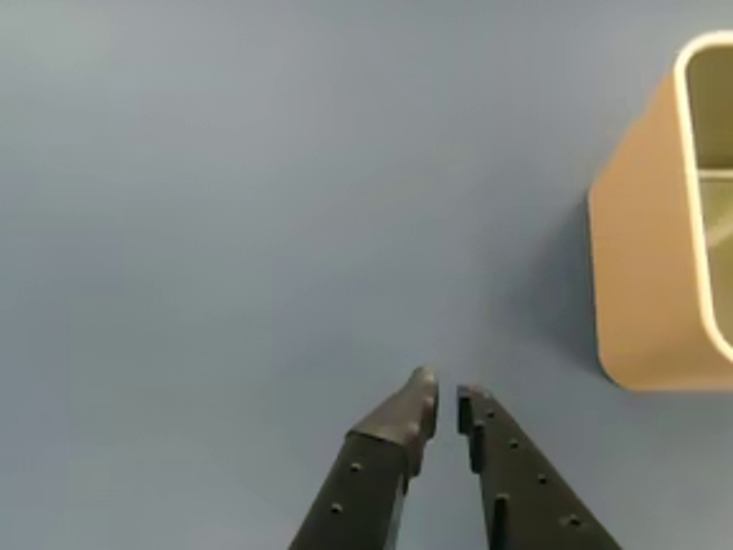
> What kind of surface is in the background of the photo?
A plain, smooth blue-grey surface
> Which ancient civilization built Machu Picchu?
The Inca
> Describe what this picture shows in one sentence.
A dark two-fingered gripper points over a plain blue-grey surface, with an open orange-tan container with a pale rim partly in view at the right.
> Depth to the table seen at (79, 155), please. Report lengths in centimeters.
approx. 25.0 centimetres
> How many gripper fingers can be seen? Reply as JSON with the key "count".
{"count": 2}
